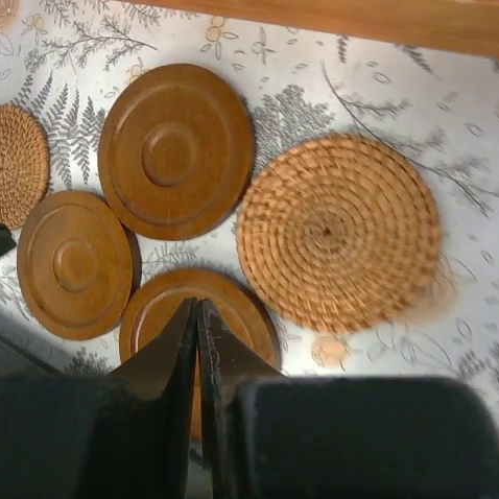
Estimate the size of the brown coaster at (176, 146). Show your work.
Real size ≈ 10.7 cm
Edge pixels: (175, 65), (175, 239)
Size in the image = 239 − 65 = 174 px
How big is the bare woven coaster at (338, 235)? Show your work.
Real size ≈ 10.5 cm
Edge pixels: (242, 266), (433, 202)
Size in the image = √((433 − 242)² + (266 − 202)²) = 201 px
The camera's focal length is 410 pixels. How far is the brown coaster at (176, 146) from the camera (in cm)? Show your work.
Distance = focal length × real size ÷ size in the image = 410 × 10.7 ÷ 174 = 25.2 cm
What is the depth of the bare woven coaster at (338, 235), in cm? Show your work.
Distance = focal length × real size ÷ size in the image = 410 × 10.5 ÷ 201 = 21.4 cm
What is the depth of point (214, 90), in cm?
23.9
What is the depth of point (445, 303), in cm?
20.4
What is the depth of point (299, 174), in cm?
22.6
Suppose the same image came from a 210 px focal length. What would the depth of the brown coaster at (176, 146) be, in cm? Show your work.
Distance = focal length × real size ÷ size in the image = 210 × 10.7 ÷ 174 = 12.9 cm
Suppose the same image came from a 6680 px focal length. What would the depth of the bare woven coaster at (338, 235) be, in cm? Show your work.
Distance = focal length × real size ÷ size in the image = 6680 × 10.5 ÷ 201 = 349.0 cm
